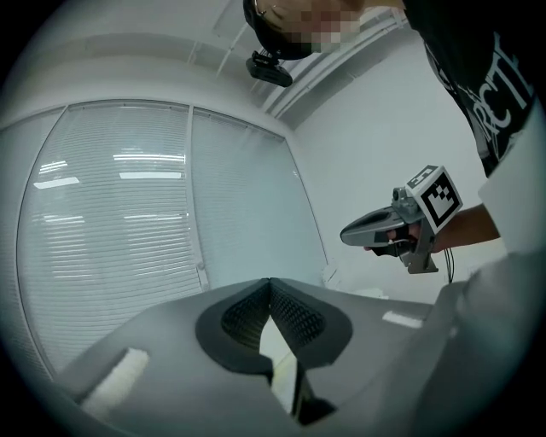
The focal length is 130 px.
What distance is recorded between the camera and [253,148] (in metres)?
1.069

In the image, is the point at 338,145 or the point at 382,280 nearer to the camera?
the point at 382,280

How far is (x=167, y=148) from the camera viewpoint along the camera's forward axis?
0.589 m

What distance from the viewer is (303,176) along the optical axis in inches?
54.26

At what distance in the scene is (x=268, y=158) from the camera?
1.149 metres

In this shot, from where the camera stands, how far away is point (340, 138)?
45.91 inches

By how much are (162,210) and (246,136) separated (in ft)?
3.121

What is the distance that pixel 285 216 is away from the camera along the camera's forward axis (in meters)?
1.040

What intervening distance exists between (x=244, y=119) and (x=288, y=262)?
134.9cm

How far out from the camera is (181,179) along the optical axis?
1.998ft

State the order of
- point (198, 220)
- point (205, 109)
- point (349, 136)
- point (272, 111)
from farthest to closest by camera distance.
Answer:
1. point (272, 111)
2. point (349, 136)
3. point (205, 109)
4. point (198, 220)

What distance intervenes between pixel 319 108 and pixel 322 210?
4.333 ft

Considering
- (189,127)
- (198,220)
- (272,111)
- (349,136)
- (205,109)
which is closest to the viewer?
(198,220)

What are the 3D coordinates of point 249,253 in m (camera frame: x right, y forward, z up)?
(-0.141, 0.745, -0.209)

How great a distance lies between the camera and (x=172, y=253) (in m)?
0.492

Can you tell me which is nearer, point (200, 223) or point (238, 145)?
point (200, 223)

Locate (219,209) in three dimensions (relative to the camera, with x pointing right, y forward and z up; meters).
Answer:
(-0.309, 0.711, 0.050)

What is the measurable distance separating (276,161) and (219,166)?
0.612 metres

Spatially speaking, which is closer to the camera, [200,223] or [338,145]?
[200,223]

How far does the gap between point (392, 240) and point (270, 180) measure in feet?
3.295

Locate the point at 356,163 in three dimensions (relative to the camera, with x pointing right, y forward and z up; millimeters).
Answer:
(814, 1081, 537)

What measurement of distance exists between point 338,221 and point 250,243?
928mm

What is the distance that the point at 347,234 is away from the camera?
0.640ft
